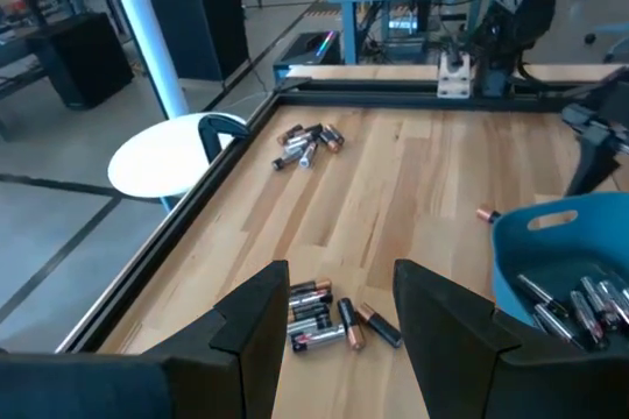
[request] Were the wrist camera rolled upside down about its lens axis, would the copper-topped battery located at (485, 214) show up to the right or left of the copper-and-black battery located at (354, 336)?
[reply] left
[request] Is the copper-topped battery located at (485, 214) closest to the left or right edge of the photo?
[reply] right
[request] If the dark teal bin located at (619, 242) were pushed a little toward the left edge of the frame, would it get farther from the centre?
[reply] no
